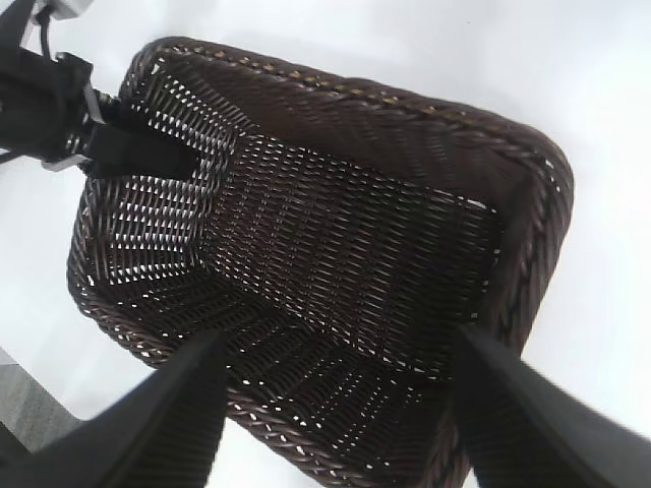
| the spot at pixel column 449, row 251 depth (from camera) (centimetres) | 34.0 |
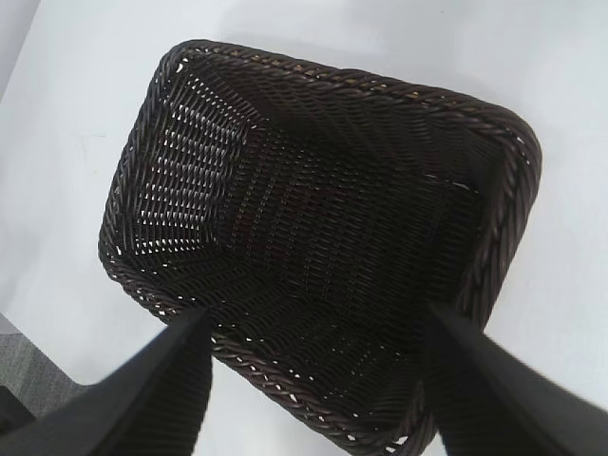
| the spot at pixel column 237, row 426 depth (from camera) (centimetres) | 39.3 |
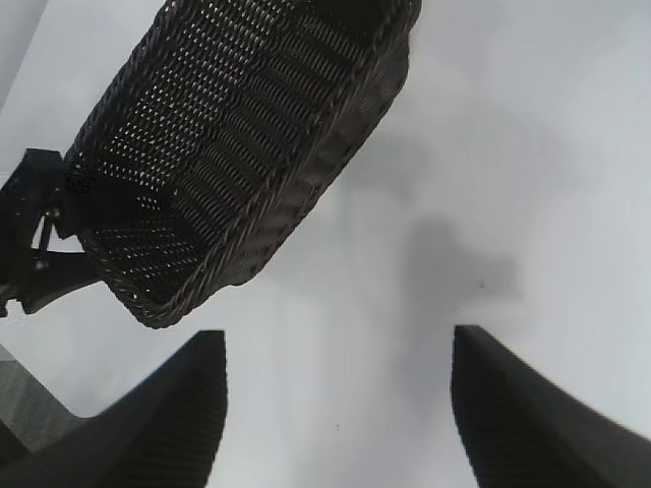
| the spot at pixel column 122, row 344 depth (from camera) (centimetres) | 48.1 |
